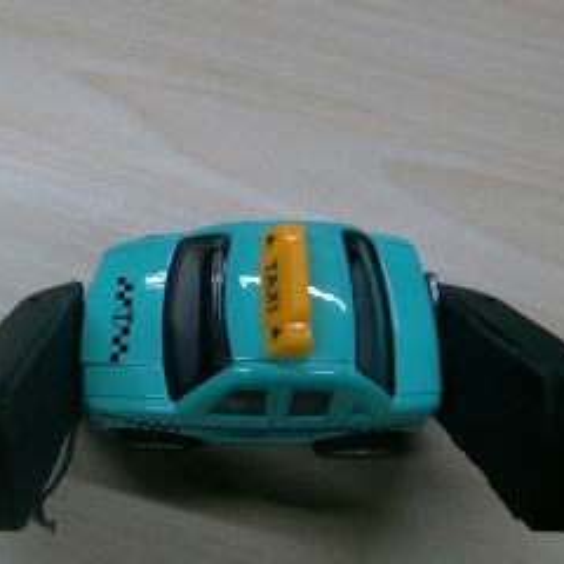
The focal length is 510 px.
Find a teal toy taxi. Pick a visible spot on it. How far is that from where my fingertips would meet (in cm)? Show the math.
Where the fingertips would meet: pixel (251, 311), depth ≈ 11.2 cm
Teal toy taxi: pixel (262, 323), depth ≈ 7.1 cm
Forward = object depth − fingertip depth = 7.1 − 11.2 = -4.1 cm
Right of the fingertips ≈ -0.2 cm
Down from the fingertips ≈ -0.1 cm
Distance = √(forward² + right² + down²) = √((-4.1)² + (-0.2)² + (-0.1)²) = 4.1 cm
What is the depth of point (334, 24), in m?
0.15
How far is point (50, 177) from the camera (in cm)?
12.6
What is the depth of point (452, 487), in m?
0.10
